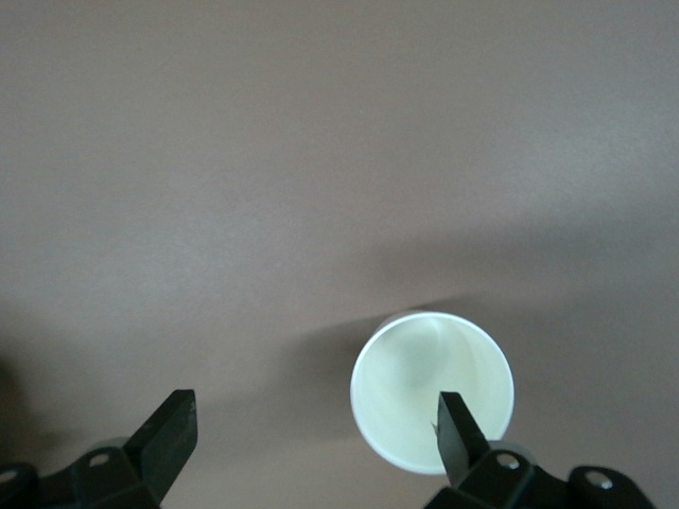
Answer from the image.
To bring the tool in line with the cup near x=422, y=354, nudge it right.
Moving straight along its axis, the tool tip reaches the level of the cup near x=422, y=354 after 11 cm.
